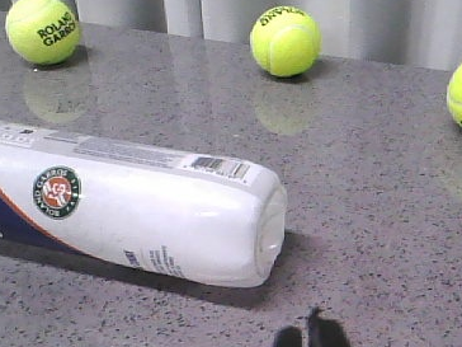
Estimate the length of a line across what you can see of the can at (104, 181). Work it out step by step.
True size ≈ 7.0 cm
Endpoints: (92, 256), (111, 138)
Apparent size = sqrt((111 - 92)^2 + (256 - 138)^2) = 120 px
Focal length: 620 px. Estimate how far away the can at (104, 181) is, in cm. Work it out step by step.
Distance = focal length * true size / apparent size = 620 * 7.0 / 120 = 36.2 cm
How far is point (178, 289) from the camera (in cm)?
36.9
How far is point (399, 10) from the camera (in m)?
0.66
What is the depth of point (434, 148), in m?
0.51
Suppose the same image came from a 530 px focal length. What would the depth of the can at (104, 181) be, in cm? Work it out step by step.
Distance = focal length * true size / apparent size = 530 * 7.0 / 120 = 30.9 cm
